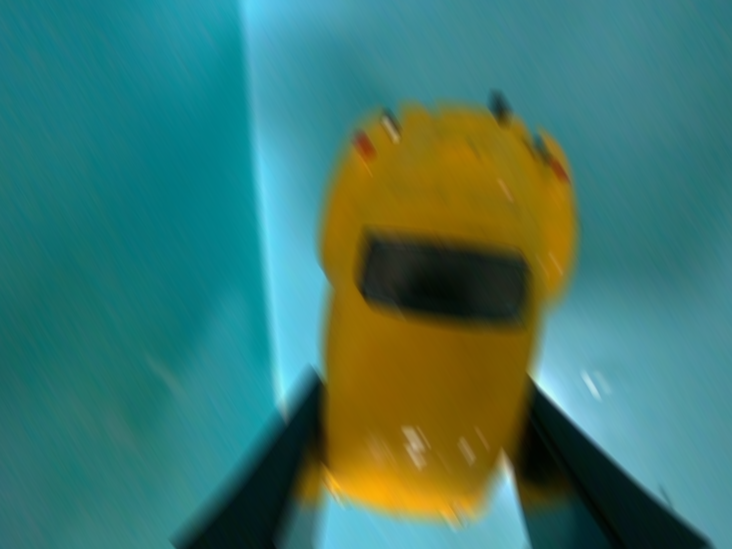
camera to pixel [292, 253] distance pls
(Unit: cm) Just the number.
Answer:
14.7
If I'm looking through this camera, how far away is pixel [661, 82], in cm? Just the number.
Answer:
11.5
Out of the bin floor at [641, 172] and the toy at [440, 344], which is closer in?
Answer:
toy
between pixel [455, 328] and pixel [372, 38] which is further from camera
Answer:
pixel [372, 38]
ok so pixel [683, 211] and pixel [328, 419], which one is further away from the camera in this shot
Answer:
pixel [683, 211]
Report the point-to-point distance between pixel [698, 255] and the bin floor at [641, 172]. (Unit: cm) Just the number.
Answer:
2.7
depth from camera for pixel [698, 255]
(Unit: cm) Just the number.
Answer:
12.1
